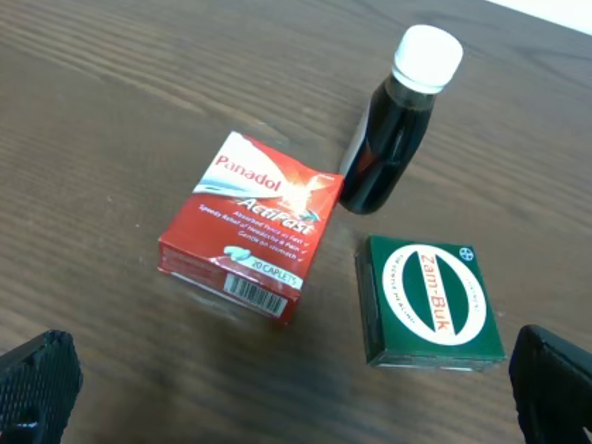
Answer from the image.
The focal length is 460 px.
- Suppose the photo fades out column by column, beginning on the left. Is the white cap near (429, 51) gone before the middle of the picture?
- No.
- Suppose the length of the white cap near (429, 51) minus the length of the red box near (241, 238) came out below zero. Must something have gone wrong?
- No.
